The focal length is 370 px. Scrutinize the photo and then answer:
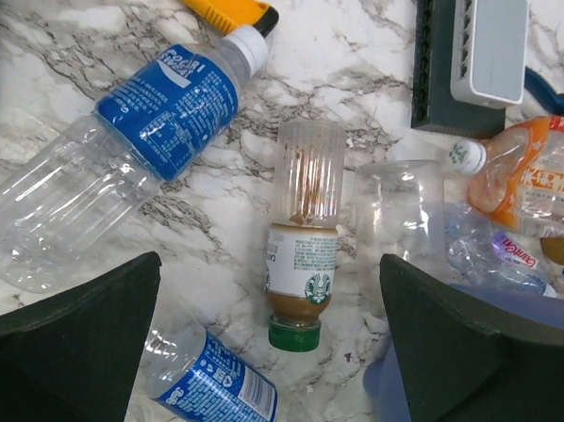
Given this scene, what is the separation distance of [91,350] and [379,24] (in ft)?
1.145

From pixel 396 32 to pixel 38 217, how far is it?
33.4 cm

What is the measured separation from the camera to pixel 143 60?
10.43 inches

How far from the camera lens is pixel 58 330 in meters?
0.084

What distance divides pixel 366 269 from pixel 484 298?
0.331 feet

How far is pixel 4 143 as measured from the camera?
0.236 metres

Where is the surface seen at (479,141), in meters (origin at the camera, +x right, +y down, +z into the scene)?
(0.200, -0.070, 0.370)

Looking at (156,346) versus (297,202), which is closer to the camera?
(156,346)

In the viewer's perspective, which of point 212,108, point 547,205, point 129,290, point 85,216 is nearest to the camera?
point 129,290

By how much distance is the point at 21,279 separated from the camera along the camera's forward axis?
23.4 centimetres

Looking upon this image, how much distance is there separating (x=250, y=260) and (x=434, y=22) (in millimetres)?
271

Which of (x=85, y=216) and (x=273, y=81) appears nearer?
(x=85, y=216)

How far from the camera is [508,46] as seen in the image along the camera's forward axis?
1.104ft

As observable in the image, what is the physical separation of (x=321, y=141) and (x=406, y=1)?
19.4 centimetres

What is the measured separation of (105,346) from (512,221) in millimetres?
371

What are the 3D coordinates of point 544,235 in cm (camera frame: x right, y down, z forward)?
(26.8, 2.4, 37.0)

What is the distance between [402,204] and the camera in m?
0.311

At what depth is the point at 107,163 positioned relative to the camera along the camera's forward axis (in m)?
0.244

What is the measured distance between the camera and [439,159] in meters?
0.371

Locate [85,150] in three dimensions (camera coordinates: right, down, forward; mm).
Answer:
(-126, -39, 238)

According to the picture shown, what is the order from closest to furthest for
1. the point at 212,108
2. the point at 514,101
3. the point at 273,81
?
the point at 212,108, the point at 273,81, the point at 514,101

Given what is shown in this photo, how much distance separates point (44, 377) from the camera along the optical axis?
7.9 centimetres
